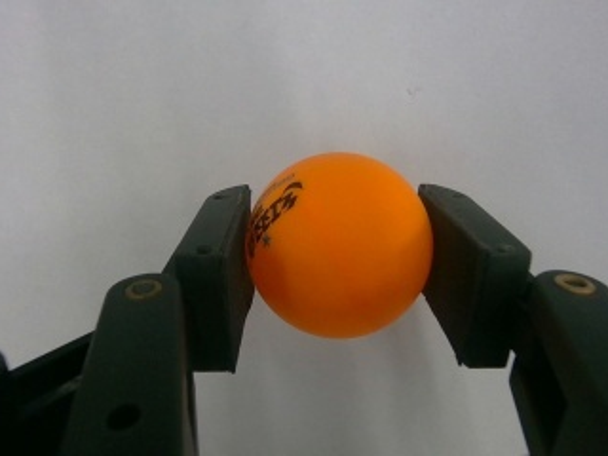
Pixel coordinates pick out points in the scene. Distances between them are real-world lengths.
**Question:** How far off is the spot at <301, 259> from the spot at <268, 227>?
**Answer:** 10 mm

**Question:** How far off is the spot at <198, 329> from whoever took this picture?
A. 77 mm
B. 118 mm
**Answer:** A.

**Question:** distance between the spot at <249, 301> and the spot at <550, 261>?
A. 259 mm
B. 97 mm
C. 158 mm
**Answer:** B.

